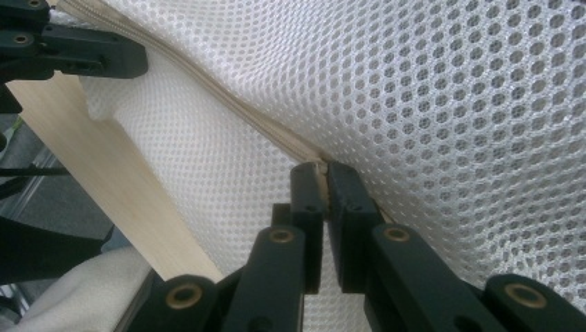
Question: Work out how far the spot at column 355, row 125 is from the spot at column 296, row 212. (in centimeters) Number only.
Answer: 4.4

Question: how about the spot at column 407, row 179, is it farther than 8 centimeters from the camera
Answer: Yes.

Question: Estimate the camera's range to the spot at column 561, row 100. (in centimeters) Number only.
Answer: 8.4

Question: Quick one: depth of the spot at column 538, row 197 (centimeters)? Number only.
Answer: 9.4

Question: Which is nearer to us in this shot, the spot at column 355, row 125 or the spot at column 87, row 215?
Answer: spot at column 355, row 125

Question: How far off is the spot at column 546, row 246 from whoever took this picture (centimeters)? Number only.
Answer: 8.5

